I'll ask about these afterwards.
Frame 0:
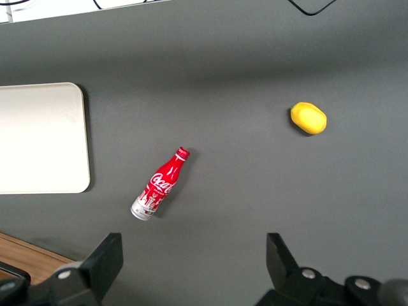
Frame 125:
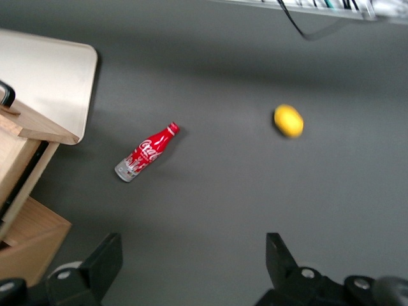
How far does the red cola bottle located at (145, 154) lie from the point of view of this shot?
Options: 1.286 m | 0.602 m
0.602 m
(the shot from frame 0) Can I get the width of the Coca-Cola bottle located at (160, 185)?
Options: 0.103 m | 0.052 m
0.052 m
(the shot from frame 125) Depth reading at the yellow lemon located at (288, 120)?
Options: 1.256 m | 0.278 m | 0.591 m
0.591 m
